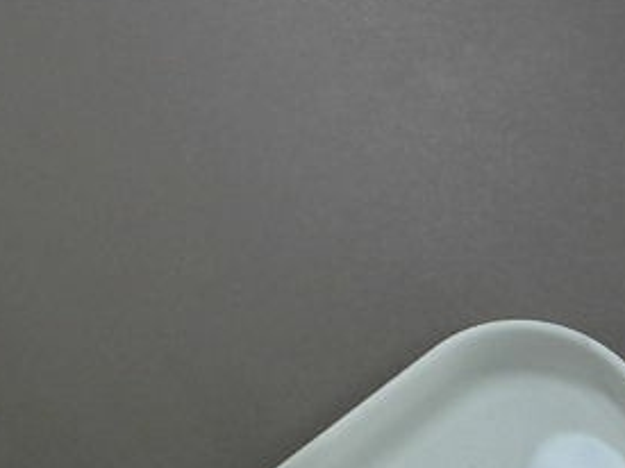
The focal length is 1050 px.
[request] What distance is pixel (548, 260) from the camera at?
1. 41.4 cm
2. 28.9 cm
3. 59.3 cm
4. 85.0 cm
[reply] 2
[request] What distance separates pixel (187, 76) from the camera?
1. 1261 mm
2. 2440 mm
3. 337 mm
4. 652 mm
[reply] 3
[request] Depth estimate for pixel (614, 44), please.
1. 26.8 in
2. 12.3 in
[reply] 2
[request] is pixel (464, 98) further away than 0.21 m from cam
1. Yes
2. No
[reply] 1
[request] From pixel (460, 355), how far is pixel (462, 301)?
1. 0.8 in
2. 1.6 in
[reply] 1
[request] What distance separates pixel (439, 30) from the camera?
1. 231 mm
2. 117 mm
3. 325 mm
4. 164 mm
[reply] 3
